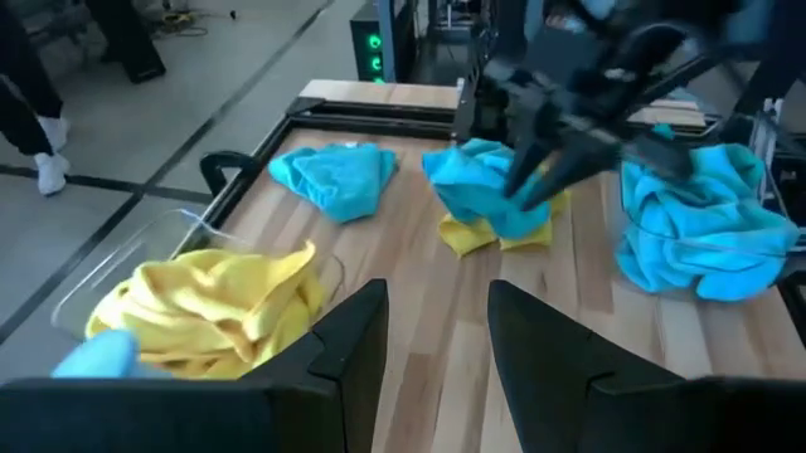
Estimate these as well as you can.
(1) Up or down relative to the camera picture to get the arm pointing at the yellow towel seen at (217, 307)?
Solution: Down
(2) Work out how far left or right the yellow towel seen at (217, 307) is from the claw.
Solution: Left 18.2 cm
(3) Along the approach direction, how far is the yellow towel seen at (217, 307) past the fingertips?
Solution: 22.5 cm
